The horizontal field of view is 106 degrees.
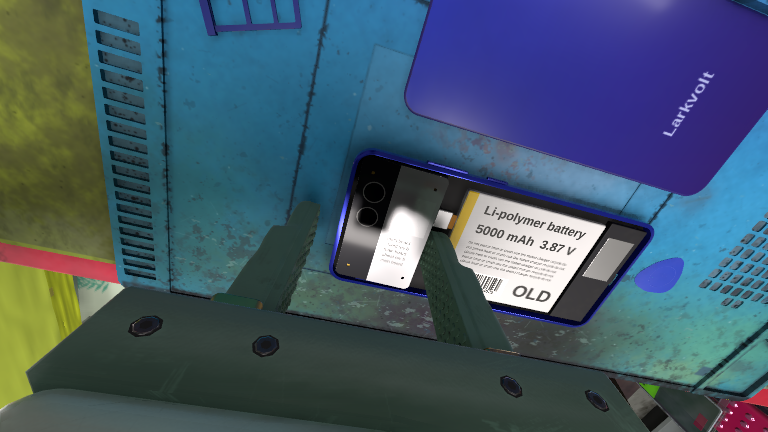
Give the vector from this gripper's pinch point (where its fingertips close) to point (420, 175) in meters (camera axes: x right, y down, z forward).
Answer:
(0.023, -0.028, -0.015)

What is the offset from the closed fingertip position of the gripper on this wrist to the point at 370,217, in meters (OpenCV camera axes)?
(-0.001, -0.008, -0.005)

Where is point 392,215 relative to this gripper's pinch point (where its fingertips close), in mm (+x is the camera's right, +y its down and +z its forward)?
(10, -9, -6)

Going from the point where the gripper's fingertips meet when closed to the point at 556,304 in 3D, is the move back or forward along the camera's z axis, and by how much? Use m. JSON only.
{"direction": "forward", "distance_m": 0.024}

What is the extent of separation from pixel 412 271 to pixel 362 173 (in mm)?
61

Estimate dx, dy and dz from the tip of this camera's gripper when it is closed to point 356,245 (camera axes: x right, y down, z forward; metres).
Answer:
(-0.008, 0.006, 0.002)

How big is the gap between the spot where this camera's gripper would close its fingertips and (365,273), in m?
0.025

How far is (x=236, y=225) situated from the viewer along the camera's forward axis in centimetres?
15.4

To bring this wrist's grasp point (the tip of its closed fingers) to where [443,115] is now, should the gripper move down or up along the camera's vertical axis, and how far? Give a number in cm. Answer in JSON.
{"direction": "up", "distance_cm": 5.5}

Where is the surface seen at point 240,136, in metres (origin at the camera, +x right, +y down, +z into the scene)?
(-0.066, -0.037, 0.134)

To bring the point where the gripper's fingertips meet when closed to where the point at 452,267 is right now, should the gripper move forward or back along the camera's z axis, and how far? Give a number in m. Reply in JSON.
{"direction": "back", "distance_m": 0.030}

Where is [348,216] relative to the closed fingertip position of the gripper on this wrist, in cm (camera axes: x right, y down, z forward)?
(-1.2, -0.9, -0.1)

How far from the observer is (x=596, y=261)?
0.533 ft

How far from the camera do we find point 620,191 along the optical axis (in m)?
0.152

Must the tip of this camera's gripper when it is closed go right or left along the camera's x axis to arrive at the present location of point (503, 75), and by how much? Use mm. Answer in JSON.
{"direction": "right", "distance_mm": 57}

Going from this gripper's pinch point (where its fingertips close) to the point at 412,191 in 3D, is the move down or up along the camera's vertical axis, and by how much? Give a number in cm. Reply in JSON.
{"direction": "up", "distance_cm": 2.1}

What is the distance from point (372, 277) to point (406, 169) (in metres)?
0.064

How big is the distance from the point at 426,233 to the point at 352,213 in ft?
0.129

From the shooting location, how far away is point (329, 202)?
0.150 m

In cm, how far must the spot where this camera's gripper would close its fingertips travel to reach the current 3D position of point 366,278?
2.8
